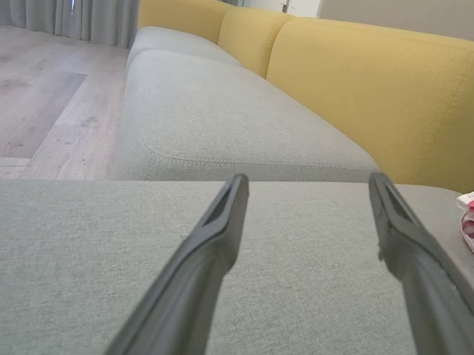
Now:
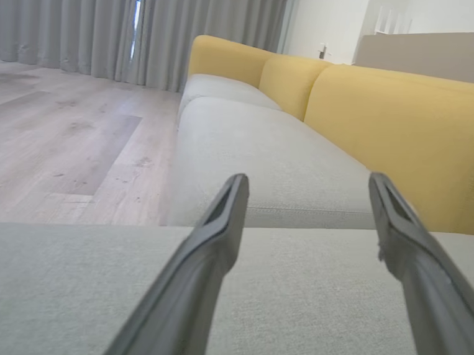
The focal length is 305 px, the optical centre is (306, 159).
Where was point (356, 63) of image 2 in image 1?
[320, 16]
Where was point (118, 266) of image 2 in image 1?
[26, 221]
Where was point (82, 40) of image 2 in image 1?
out of view
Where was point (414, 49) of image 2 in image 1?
[379, 1]
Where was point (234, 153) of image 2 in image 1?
[184, 106]
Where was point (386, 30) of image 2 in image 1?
out of view
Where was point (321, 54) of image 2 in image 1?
[284, 8]
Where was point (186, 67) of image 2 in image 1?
[135, 20]
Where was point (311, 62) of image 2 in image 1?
[273, 15]
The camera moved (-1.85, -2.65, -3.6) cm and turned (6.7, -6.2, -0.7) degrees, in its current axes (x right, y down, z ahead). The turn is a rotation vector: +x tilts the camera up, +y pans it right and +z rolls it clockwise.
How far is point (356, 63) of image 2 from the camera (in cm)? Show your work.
Match in image 1: (320, 16)
Lens distortion: small
Corrected for the turn = (320, 16) rotated by (-6.7, 6.2, 0.7) degrees = (353, 57)
Parallax in y = 57 - 63 = -6 px, too small to triangulate
Depth by eye ≈ 189.5 cm
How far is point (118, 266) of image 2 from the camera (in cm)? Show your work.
Match in image 1: (26, 221)
Lens distortion: too large to triangulate
Depth by eye ≈ 28.1 cm
